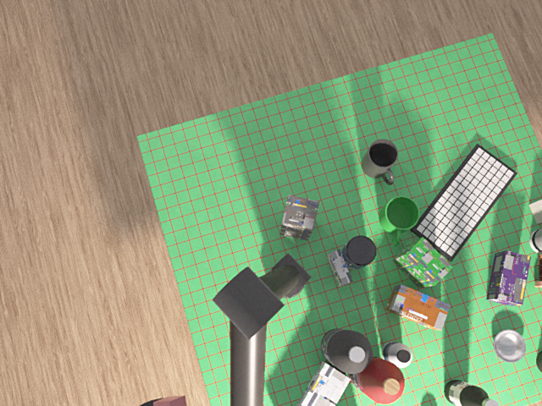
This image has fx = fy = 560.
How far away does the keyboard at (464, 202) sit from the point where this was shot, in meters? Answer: Somewhere near 1.47m.
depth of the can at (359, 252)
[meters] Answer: The camera is 1.35m from the can at (359, 252).
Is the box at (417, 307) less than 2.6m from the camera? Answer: yes
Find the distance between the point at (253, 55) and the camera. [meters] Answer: It's 2.32m away.
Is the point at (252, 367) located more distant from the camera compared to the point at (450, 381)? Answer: no
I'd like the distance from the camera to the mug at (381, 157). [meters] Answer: Approximately 1.50m.
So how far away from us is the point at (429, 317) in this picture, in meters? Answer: 1.35m, roughly.
